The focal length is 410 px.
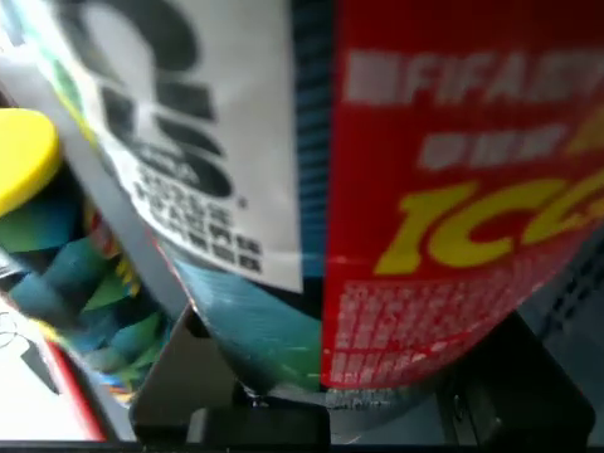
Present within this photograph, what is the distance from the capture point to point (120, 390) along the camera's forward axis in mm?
257

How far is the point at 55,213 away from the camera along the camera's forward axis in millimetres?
165

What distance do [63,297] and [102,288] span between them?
0.059 feet

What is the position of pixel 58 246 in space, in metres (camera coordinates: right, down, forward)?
(-0.099, 0.008, 0.169)

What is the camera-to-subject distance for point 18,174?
15.1cm

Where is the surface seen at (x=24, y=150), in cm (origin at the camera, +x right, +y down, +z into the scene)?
(-10.7, -2.9, 16.1)

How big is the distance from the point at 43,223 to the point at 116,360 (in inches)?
3.98

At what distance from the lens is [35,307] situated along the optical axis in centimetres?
17.9

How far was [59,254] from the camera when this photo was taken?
0.562 feet

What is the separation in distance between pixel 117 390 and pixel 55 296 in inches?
4.18

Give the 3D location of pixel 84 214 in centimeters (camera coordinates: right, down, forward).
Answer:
(-9.4, -0.5, 18.0)

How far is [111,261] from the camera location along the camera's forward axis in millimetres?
201

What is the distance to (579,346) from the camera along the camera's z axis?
0.248 m

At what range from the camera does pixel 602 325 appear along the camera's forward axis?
228 millimetres

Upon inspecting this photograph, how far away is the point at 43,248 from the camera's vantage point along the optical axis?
16.4 cm
